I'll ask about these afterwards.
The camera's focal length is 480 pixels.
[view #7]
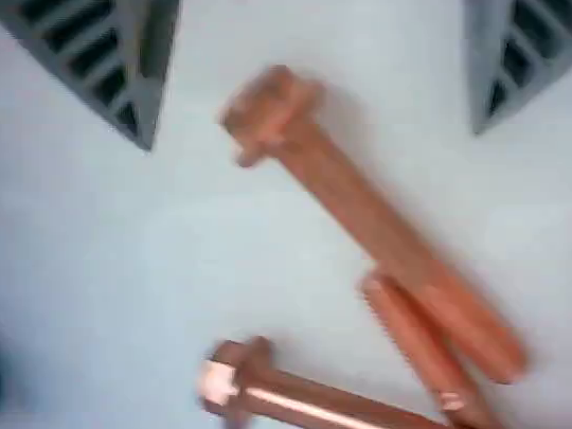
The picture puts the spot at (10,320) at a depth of 17.8 centimeters.
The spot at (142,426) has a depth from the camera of 16.5 centimeters.
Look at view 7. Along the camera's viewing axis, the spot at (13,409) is 17.0 centimeters out.
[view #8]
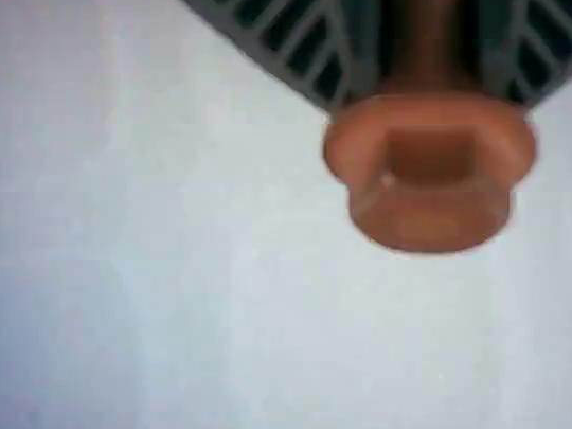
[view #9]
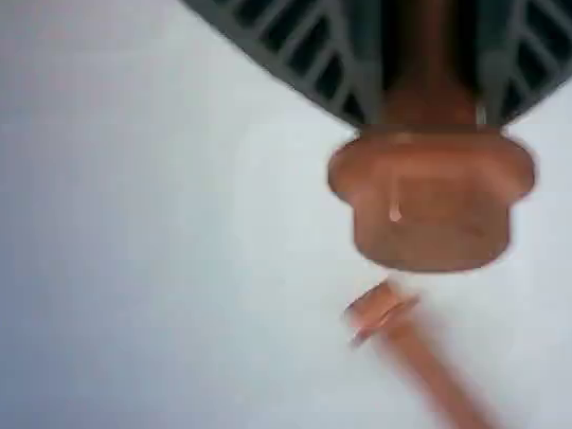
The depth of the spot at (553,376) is 25.3 centimeters.
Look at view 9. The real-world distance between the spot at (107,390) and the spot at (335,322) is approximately 13.3 centimeters.
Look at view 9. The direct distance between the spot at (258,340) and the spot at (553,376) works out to 16.2 centimeters.
